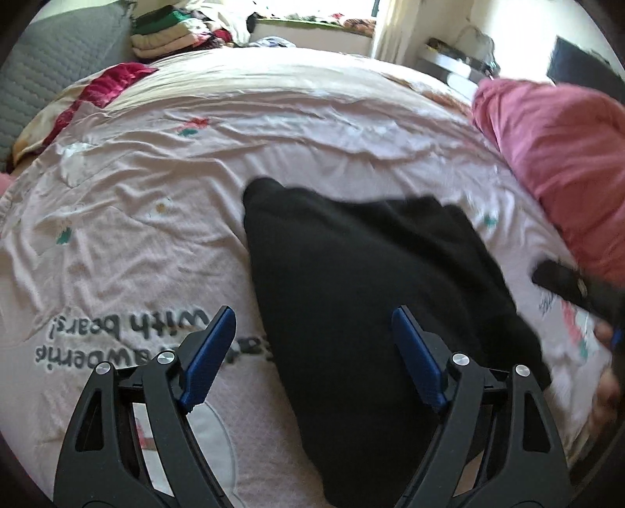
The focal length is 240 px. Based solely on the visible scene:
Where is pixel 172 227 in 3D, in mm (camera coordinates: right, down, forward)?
(-142, -22, 217)

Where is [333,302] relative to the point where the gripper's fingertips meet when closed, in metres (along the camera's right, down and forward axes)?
(0.013, -0.004, 0.005)

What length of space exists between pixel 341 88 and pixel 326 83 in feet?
0.21

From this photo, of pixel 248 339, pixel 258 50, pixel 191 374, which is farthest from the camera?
pixel 258 50

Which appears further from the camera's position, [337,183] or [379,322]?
[337,183]

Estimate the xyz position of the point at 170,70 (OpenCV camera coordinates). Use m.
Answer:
(-0.599, -0.754, 0.669)

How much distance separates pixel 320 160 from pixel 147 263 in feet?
0.81

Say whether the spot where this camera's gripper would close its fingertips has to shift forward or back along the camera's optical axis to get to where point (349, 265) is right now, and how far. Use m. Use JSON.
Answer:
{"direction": "forward", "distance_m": 0.020}

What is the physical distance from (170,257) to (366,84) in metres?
0.78

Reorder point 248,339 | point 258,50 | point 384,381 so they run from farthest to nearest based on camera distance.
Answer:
point 258,50 > point 248,339 > point 384,381

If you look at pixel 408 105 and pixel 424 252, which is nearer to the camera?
pixel 424 252

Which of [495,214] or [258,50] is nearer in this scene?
[495,214]

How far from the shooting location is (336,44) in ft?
6.27

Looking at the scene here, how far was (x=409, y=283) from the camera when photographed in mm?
144

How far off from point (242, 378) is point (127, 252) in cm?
16.6

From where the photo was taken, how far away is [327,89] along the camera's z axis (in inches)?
20.13

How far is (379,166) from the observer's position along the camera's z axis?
1.052 feet

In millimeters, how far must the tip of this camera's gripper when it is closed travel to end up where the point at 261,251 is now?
61

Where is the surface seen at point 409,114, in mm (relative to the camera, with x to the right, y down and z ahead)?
(230, -319, 471)

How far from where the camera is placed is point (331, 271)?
0.15 meters

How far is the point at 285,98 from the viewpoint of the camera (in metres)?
0.43

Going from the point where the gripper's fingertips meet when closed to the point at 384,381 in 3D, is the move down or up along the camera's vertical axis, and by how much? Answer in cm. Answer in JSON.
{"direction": "down", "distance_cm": 3.2}

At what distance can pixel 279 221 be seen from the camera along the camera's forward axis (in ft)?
0.58

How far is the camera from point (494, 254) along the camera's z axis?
0.25 metres

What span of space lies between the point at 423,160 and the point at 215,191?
32.4 cm

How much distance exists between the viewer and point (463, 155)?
1.345 ft

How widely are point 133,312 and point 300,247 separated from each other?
153 millimetres
